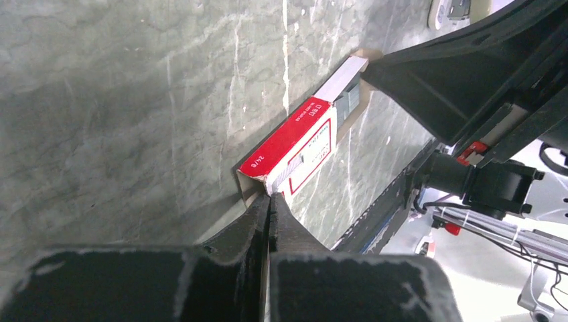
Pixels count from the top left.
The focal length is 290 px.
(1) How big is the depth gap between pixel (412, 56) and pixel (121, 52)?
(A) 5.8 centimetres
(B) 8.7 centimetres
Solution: B
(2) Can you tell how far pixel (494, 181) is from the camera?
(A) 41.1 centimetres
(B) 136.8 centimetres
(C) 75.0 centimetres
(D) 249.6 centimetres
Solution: A
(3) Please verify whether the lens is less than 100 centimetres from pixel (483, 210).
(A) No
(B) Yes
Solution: B
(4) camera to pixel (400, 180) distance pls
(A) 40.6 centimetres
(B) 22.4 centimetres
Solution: A
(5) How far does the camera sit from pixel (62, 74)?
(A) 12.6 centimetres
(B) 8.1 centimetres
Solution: B
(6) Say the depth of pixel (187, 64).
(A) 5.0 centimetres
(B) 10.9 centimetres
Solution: B
